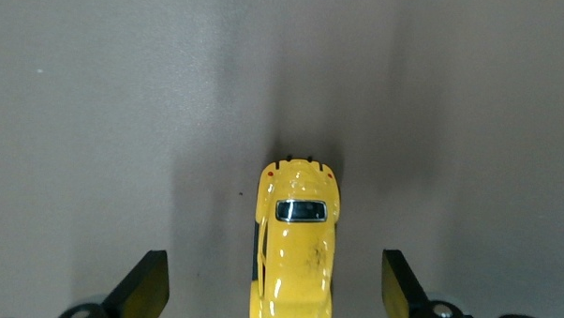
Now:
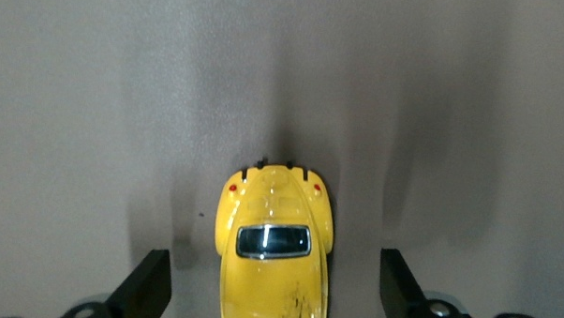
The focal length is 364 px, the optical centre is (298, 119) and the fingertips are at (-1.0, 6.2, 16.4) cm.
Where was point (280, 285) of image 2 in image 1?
[307, 240]
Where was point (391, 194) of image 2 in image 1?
[379, 184]
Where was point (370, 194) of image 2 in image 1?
[364, 183]
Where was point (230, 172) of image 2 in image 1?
[265, 162]
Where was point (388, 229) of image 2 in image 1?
[375, 211]
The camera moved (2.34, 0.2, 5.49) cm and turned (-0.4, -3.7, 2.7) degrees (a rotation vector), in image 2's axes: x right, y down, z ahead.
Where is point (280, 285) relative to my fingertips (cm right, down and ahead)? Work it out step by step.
In image 1: (307, 240)
Lens distortion: small
With the camera's turn undone = (307, 240) rotated by (0.4, 3.7, -2.7) degrees = (336, 237)
Parallax in x = 336 - 280 = 56 px
Pixels from centre = 336 - 298 = 38 px
Depth = (focal length · move right - pixels from centre · move ahead) / parallax = (364 · 2.34 - 38 · 5.49) / 56 = (851.76 - 208.62) / 56 = 643.14 / 56 = 11.5 cm
Right of the camera = (x - centre x) · depth / focal length = (280 - 298) · 11.5 / 364 = -0.6 cm
Down from the camera = (y - centre y) · depth / focal length = (285 - 119) · 11.5 / 364 = 5.2 cm
From the fingertips = (right, down, depth) - fingertips = (-0.6, 5.2, 11.5) - (-1.0, 6.2, 16.4) = (0.4, -1.0, -4.9) cm
Is that point where the fingertips would close? maybe
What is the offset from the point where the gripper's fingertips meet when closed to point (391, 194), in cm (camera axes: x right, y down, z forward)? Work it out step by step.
In image 1: (379, 184)
Lens distortion: small
With the camera's turn undone = (379, 184) rotated by (0.4, 3.7, -2.7) degrees = (407, 178)
Parallax in x = 407 - 391 = 16 px
Pixels from centre = 407 - 298 = 109 px
Depth = (focal length · move right - pixels from centre · move ahead) / parallax = (364 · 2.34 - 109 · 5.49) / 16 = (851.76 - 598.41) / 16 = 253.35 / 16 = 15.8 cm
Right of the camera = (x - centre x) · depth / focal length = (391 - 298) · 15.8 / 364 = 4.0 cm
Down from the camera = (y - centre y) · depth / focal length = (194 - 119) · 15.8 / 364 = 3.3 cm
From the fingertips = (right, down, depth) - fingertips = (4.0, 3.3, 15.8) - (-1.0, 6.2, 16.4) = (5.0, -2.9, -0.6) cm
Is that point where the fingertips would close? no
